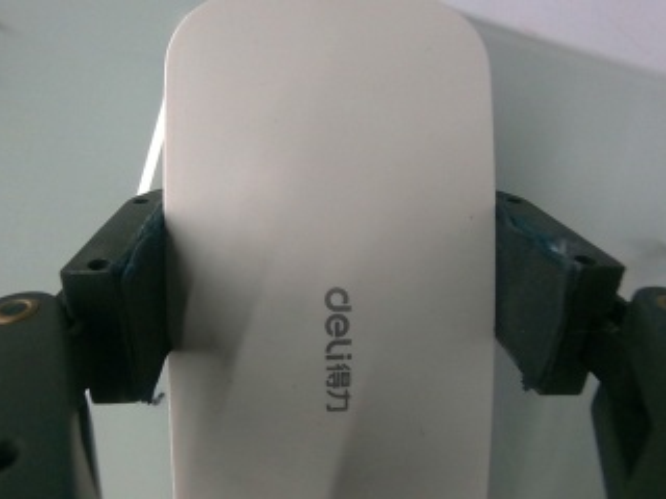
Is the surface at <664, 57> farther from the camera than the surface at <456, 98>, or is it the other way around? The surface at <664, 57> sits farther back.
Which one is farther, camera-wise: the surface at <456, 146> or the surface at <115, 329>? It would be the surface at <456, 146>.
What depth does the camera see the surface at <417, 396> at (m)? The camera is 0.092 m from the surface at <417, 396>.
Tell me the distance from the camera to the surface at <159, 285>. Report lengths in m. It's roughly 0.084 m from the lens.
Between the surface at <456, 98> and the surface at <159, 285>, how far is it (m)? approx 0.068 m
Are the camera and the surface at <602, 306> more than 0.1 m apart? No.
